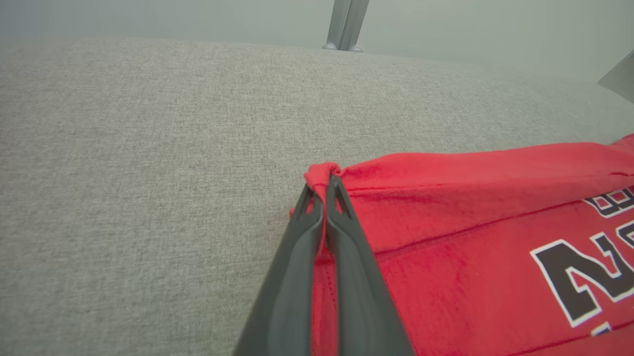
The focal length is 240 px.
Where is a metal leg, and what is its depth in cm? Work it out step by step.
Pixel: (347, 24)
Endpoints: (330, 21), (361, 26)
Size in pixels = sqrt((361 - 330)^2 + (26 - 21)^2) = 31 px
True size ≈ 7.3 cm
Depth = focal length * true size / size in pixels = 240 * 7.3 / 31 = 56.5 cm
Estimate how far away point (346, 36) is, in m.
0.564
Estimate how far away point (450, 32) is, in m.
0.594
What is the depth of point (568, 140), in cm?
23.6
